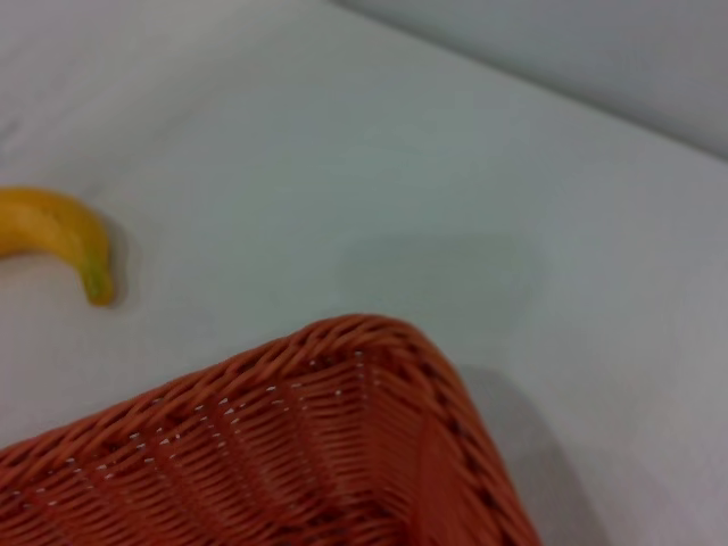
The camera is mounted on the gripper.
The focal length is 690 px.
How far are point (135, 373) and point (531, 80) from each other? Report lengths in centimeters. 28.5
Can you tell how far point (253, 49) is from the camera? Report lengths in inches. 18.6
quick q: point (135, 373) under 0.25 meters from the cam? nope
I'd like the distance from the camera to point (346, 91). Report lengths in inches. 17.3
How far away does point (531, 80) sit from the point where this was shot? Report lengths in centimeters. 42.3
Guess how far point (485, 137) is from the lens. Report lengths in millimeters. 404
